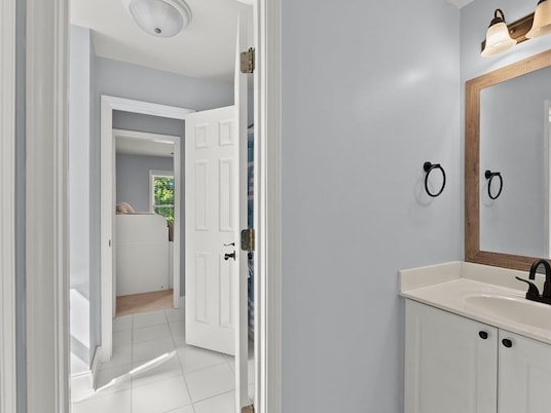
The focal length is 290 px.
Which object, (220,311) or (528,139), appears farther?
(220,311)

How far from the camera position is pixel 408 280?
153cm

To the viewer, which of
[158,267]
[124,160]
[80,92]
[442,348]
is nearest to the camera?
[442,348]

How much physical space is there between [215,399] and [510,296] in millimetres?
1817

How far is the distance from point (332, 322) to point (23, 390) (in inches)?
42.5

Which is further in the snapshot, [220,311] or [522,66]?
[220,311]

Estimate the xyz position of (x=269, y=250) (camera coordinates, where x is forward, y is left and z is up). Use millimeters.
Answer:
(1167, 22, -175)

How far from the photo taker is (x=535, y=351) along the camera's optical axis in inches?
41.0

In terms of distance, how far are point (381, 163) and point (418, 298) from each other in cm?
69

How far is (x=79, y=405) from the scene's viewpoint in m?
1.86

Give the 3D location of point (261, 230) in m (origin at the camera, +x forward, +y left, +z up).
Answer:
(1.18, 0.06, -0.10)

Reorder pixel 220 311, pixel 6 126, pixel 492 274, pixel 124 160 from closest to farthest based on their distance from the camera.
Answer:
pixel 6 126
pixel 492 274
pixel 220 311
pixel 124 160

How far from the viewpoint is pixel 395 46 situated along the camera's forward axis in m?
1.50

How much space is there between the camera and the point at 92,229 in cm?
231

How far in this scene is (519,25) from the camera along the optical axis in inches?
58.5

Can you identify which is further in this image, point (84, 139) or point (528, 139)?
point (84, 139)

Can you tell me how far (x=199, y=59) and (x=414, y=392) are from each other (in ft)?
9.19

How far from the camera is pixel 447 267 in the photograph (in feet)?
5.59

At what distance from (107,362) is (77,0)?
2.58m

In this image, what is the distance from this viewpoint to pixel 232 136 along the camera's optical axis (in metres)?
2.43

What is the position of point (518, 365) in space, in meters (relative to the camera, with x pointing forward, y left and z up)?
(1.09, -0.92, -0.60)

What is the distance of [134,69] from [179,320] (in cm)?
257

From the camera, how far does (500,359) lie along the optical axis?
45.0 inches
